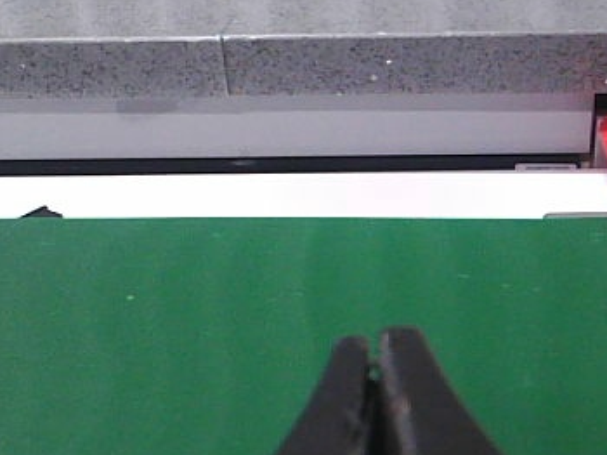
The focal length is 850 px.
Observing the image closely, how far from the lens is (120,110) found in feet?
1.790

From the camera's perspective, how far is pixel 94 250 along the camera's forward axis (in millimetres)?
358

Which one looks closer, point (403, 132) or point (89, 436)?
point (89, 436)

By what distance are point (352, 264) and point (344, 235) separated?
0.82 inches

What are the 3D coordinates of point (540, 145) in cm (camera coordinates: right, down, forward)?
(14.9, -5.2, 52.8)

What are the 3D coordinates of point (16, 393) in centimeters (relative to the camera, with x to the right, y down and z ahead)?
(-9.1, 5.2, 28.7)

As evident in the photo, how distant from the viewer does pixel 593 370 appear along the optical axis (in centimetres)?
27.0

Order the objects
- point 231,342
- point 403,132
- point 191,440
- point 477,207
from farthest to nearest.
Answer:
point 403,132
point 477,207
point 231,342
point 191,440

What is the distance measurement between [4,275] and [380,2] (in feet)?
0.992

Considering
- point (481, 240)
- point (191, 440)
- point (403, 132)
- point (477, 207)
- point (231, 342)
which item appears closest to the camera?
point (191, 440)

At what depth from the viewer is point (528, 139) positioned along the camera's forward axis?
1.728ft

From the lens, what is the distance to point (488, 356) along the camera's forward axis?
0.280 meters

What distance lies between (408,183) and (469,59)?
0.287ft

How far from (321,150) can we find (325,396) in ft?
1.506

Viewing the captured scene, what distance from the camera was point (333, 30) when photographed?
49.8 cm

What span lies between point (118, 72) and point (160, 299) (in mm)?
236

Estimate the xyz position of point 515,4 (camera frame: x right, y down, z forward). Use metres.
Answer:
(0.133, -0.139, 0.519)

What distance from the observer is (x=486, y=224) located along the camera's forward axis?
35.0 cm

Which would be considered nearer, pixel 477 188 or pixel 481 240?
pixel 481 240

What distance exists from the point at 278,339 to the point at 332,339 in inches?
0.73

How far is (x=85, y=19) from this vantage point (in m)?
0.550

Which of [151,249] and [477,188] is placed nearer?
[151,249]

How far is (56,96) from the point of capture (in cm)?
53.7
